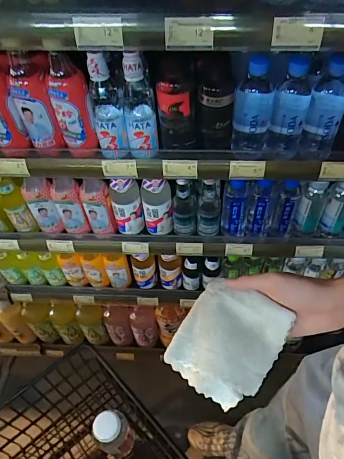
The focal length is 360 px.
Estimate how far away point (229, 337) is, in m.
0.42
